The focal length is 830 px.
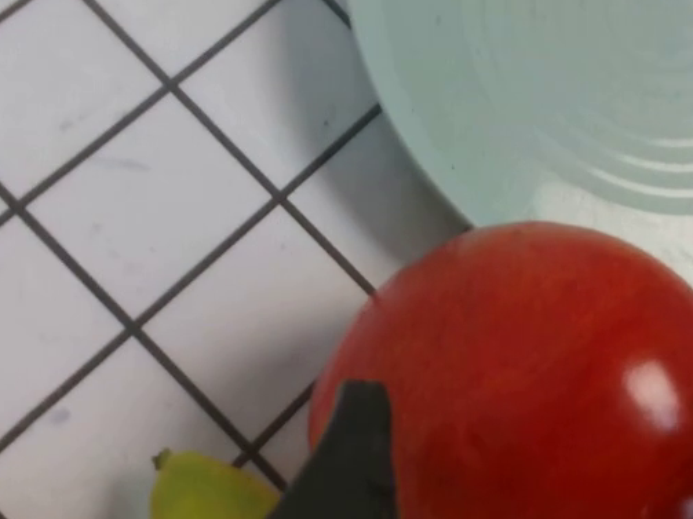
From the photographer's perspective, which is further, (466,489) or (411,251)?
(411,251)

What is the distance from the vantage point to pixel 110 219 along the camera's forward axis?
200 mm

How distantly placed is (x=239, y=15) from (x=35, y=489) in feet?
0.41

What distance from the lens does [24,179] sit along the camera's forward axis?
7.85 inches

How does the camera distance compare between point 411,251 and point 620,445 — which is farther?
point 411,251

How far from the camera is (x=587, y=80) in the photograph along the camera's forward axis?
8.87 inches

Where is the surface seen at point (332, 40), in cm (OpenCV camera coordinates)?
(-0.4, -5.7, 21.7)

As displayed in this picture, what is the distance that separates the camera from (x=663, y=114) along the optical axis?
0.23 m

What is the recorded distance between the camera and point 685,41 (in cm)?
23.3

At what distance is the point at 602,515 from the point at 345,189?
4.60 inches

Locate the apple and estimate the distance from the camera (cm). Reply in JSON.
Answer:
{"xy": [542, 397], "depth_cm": 11.4}

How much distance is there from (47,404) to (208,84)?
0.09 meters

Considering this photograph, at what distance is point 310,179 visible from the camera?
20.9cm

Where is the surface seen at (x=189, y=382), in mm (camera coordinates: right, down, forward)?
(-37, 29, 193)

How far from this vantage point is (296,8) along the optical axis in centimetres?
21.7

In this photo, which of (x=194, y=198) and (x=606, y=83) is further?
(x=606, y=83)

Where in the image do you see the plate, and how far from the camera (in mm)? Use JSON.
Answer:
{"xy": [583, 65], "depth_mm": 226}

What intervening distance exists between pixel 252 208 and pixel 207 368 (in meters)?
0.04

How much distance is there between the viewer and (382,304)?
0.455 feet
